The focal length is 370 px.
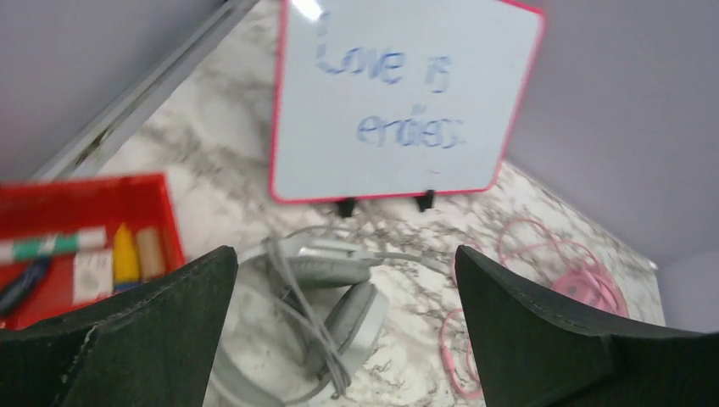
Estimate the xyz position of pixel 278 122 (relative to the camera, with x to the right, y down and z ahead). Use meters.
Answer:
(-0.099, -0.100, 0.429)

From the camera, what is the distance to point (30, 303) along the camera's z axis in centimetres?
33.1

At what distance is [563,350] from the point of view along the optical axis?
72mm

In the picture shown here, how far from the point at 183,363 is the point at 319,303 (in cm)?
37.2

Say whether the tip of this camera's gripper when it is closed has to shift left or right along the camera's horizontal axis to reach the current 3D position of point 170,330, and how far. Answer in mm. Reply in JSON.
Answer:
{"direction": "left", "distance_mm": 45}

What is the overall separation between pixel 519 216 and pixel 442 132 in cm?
29.6

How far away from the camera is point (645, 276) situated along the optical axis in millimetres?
883

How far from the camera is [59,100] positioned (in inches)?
14.64

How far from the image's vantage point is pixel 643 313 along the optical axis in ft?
2.667

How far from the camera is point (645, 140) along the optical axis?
2.244 ft

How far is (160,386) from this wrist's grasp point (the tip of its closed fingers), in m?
0.076

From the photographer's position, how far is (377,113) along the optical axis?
49.1cm

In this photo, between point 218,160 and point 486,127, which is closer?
point 218,160

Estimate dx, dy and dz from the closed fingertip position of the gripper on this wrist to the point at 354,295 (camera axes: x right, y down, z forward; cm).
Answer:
(-0.2, 7.6, 24.8)

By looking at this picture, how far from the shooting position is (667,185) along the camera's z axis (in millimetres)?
749

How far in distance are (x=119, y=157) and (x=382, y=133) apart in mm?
327

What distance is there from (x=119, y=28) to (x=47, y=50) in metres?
0.100

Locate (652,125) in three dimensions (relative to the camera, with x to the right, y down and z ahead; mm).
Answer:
(523, -150, 656)

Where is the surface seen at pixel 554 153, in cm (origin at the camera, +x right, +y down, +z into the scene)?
(40.4, -11.3, 76.8)

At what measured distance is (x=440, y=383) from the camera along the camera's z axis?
504mm

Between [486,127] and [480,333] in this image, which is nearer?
[480,333]

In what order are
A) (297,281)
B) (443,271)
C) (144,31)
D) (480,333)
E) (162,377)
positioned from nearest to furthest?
(162,377), (480,333), (297,281), (144,31), (443,271)

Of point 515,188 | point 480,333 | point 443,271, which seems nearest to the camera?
point 480,333

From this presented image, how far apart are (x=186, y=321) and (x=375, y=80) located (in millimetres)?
417

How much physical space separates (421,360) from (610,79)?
554mm

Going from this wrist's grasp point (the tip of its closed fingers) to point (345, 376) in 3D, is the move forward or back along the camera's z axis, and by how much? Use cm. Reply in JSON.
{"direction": "forward", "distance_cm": 22.0}

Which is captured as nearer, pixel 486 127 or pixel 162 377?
pixel 162 377
